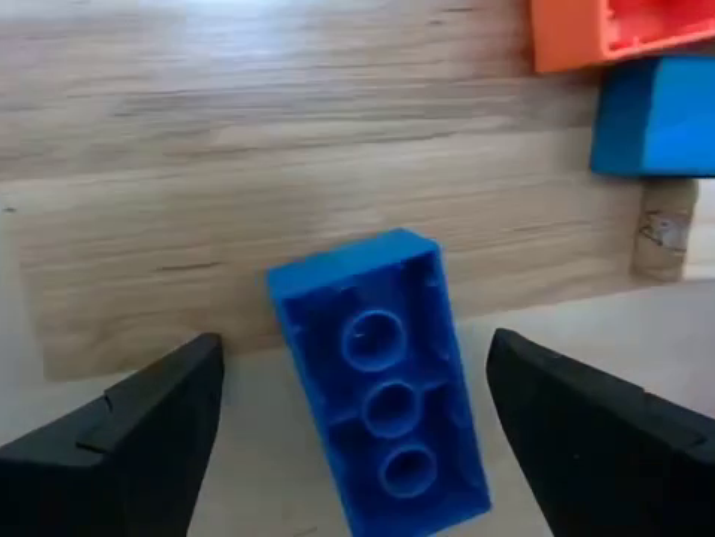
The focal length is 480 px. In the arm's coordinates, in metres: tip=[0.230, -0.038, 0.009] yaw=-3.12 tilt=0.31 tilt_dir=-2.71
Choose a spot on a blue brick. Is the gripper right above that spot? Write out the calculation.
Blue brick: pixel (690, 106)
Going straight down, the gripper lands at: (354, 357)
Error right in the image ~ 0.075 m
Error up in the image ~ 0.054 m
Image right, in the arm's axes = (cos(yaw), sin(yaw)) = (cos(-3.12), sin(-3.12)) = (-1.000, -0.022)
Image up, in the arm's axes = (-sin(yaw), cos(yaw)) = (0.022, -1.000)
Move = error right * image right + error up * image up = 0.075 * (-1.000, -0.022) + 0.054 * (0.022, -1.000) = (-0.074, -0.056) m
Goal = tip + move = (0.230, -0.038) + (-0.074, -0.056) = (0.156, -0.094) m
Length of the move = sqrt((-0.074)**2 + (-0.056)**2) = 0.093 m
Lined up (within 0.02 m)? 0.093 >= 0.02, so no
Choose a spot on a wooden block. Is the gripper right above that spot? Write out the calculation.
Wooden block: pixel (711, 218)
Going straight down, the gripper lands at: (354, 357)
Error right in the image ~ 0.085 m
Error up in the image ~ 0.029 m
Image right, in the arm's axes = (cos(yaw), sin(yaw)) = (cos(-3.12), sin(-3.12)) = (-1.000, -0.022)
Image up, in the arm's axes = (-sin(yaw), cos(yaw)) = (0.022, -1.000)
Move = error right * image right + error up * image up = 0.085 * (-1.000, -0.022) + 0.029 * (0.022, -1.000) = (-0.084, -0.031) m
Goal = tip + move = (0.230, -0.038) + (-0.084, -0.031) = (0.146, -0.069) m
Length of the move = sqrt((-0.084)**2 + (-0.031)**2) = 0.090 m
Lined up (within 0.02 m)? 0.090 >= 0.02, so no
